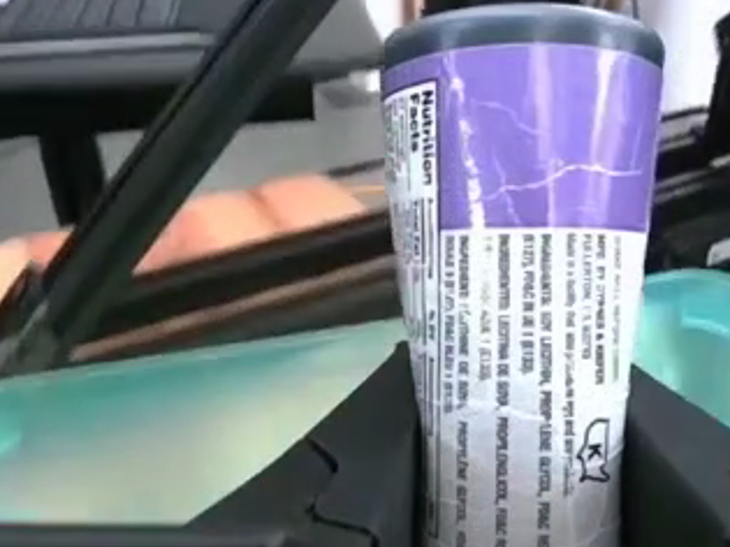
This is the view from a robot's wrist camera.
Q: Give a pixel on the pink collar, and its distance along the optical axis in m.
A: Not in view.
Q: The surface at x=274, y=302 — depth?
A: 0.351 m.
Q: Where in the image do you see a purple-labelled bottle, and how far from the camera (in m)?
A: x=520, y=288, 0.073 m
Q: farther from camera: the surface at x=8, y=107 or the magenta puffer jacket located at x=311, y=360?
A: No magenta puffer jacket in this image.
